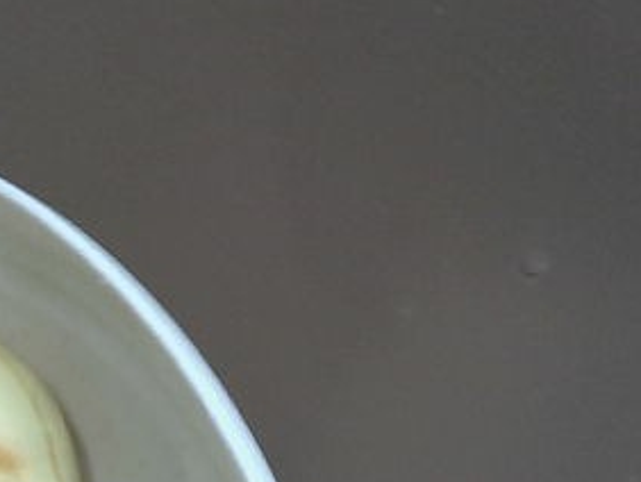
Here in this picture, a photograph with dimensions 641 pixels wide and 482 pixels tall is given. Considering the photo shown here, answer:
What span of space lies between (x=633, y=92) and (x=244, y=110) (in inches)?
3.86

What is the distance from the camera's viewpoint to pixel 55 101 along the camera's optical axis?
29.8 centimetres

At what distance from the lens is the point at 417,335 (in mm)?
272

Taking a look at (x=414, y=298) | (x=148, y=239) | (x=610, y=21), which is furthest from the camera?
(x=148, y=239)

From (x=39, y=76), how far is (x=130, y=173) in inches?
1.60

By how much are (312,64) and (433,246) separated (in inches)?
2.22

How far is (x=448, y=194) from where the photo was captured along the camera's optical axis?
266 mm

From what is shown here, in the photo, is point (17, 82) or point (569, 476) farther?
point (17, 82)

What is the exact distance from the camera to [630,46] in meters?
0.248

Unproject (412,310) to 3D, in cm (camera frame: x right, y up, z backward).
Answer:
(2.3, -1.8, -27.2)

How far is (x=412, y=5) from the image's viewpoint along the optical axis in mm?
263

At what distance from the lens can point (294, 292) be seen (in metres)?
0.281

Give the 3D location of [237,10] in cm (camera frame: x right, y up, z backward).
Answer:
(-2.2, 6.1, -27.8)

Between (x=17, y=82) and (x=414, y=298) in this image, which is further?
(x=17, y=82)

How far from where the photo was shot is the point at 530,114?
25.7cm

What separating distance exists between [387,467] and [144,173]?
4.07 inches

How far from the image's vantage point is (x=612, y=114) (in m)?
0.251

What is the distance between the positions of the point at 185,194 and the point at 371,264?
0.183 ft

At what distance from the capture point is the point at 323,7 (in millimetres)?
270

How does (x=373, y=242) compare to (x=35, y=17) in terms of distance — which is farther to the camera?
(x=35, y=17)

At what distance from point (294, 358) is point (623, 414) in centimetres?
8.4

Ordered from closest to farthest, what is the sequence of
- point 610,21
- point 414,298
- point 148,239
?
point 610,21 → point 414,298 → point 148,239

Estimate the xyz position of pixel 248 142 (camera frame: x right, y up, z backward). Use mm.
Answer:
(-19, 27, -281)
